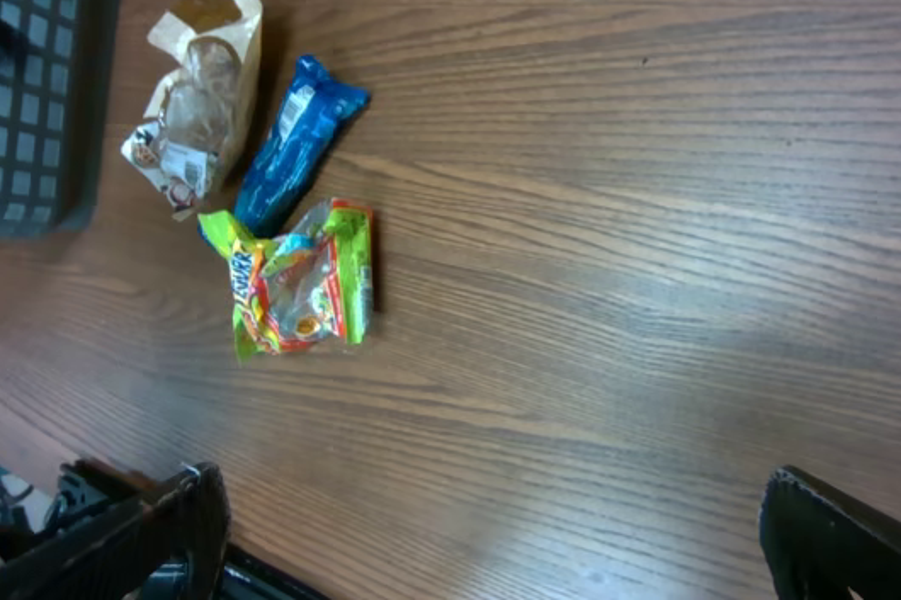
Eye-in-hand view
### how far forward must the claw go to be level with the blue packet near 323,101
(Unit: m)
0.377 m

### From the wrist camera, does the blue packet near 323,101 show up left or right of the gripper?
Left

